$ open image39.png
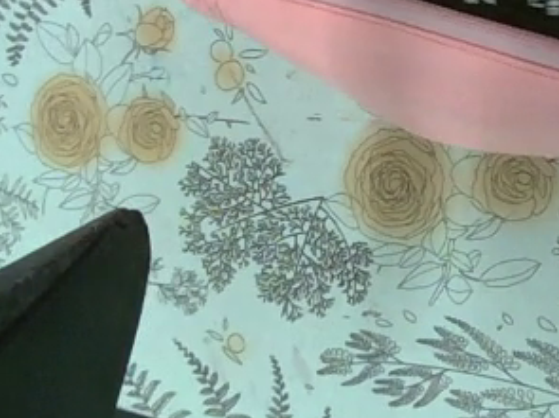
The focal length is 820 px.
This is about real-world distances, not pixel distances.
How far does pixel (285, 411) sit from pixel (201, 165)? about 9.8 cm
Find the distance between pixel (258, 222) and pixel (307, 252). about 2.3 cm
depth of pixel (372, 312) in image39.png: about 29.5 cm
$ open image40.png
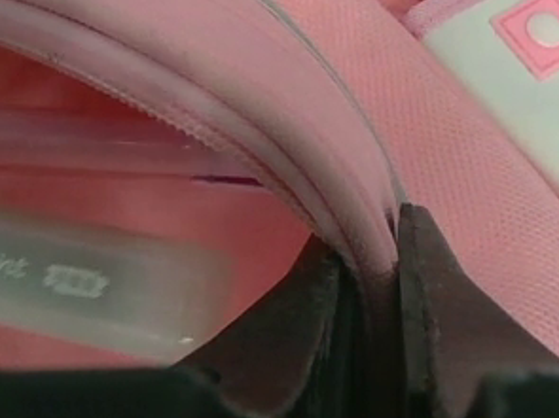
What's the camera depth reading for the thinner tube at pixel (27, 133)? about 21.0 cm
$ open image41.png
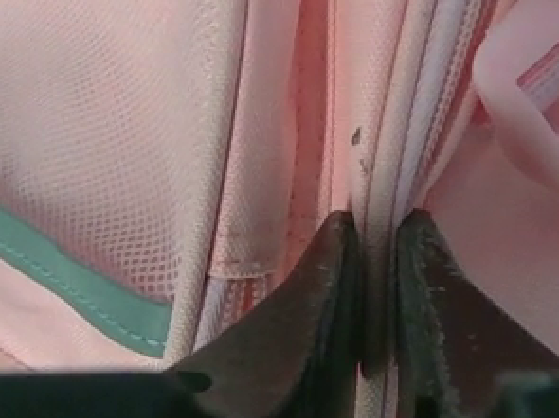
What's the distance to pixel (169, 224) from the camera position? about 16.1 cm
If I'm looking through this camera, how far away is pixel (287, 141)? about 15.3 cm
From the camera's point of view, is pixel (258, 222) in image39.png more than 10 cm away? yes
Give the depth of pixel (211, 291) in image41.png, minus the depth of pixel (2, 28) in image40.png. 2.1 cm
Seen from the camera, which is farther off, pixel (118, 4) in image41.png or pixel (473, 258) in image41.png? pixel (118, 4) in image41.png
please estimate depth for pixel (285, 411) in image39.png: about 31.6 cm
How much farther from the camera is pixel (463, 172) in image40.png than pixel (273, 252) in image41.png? 5.7 cm
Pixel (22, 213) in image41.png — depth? about 20.6 cm
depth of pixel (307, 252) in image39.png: about 30.5 cm
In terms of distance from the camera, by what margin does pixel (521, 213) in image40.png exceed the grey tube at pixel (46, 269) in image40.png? about 4.5 cm
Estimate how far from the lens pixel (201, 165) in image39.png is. about 32.2 cm
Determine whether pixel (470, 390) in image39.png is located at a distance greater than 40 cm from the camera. no
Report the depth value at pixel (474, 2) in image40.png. about 24.7 cm
